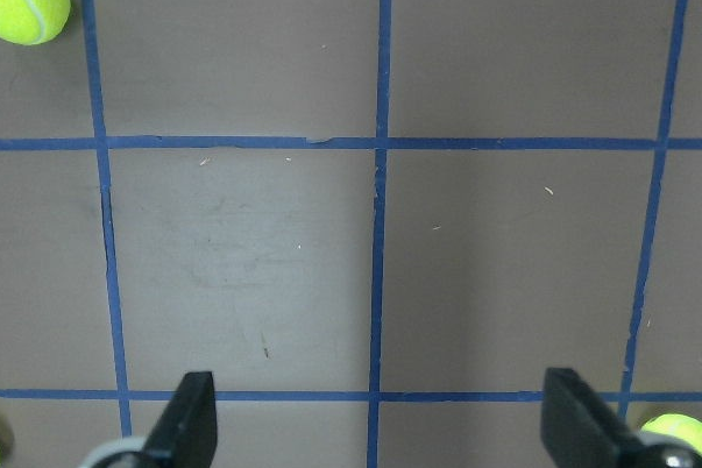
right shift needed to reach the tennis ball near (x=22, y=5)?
no
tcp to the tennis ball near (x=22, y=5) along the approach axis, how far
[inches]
10.2 inches
